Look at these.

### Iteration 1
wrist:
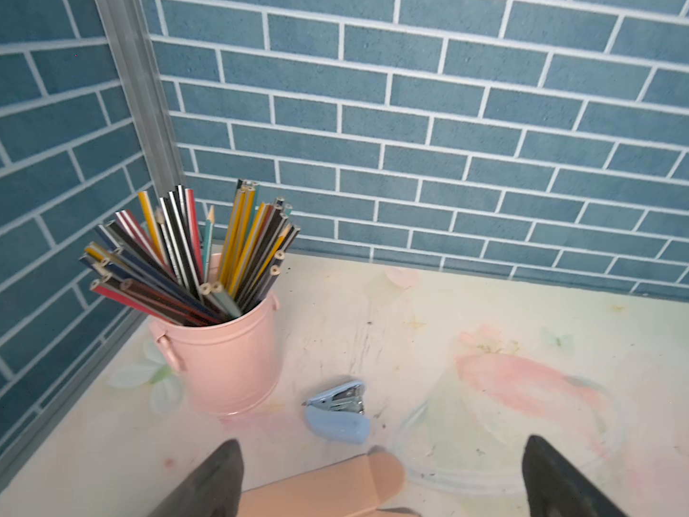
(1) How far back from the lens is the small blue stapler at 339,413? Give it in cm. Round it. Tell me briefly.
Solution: In camera coordinates, the small blue stapler at 339,413 has a depth of 30 cm.

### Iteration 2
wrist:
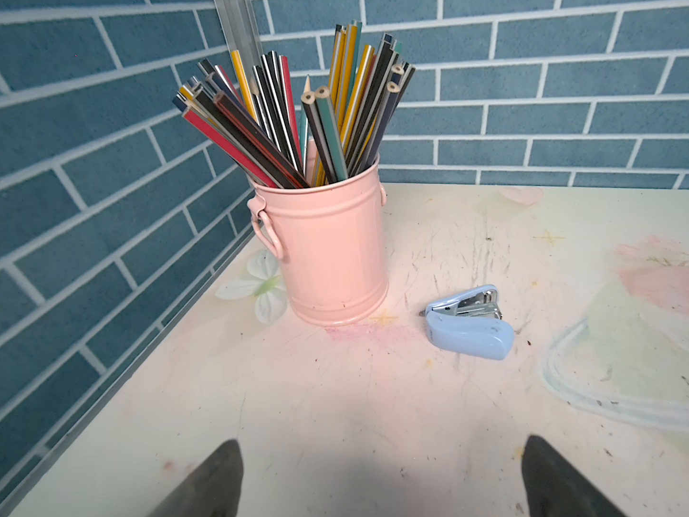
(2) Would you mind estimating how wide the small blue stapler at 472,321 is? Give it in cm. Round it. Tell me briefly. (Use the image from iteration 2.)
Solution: The span of the small blue stapler at 472,321 from edge to edge is 5 cm.
